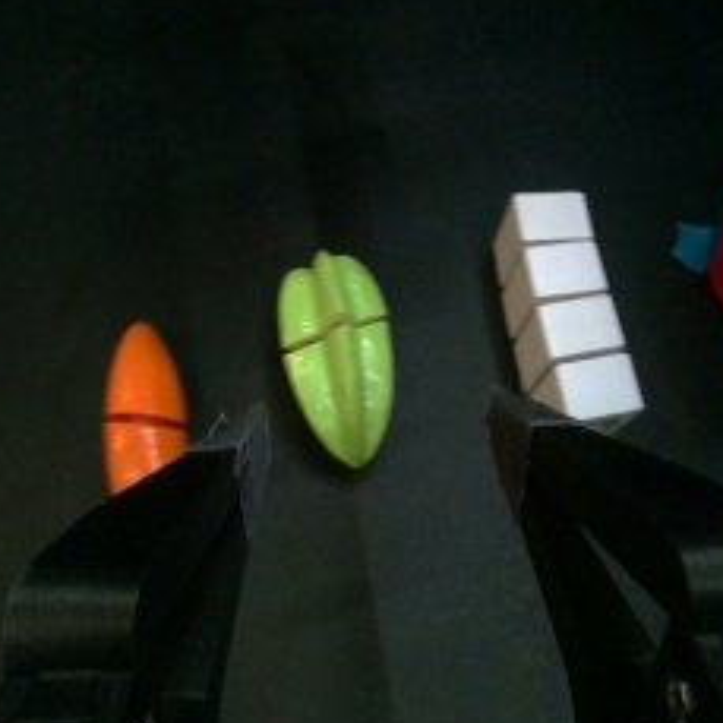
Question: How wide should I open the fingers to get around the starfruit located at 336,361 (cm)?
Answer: about 4.8 cm

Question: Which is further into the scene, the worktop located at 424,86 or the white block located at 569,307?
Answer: the worktop

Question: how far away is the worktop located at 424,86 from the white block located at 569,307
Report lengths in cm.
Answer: about 15.3 cm

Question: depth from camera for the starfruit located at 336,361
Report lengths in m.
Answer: about 0.215 m

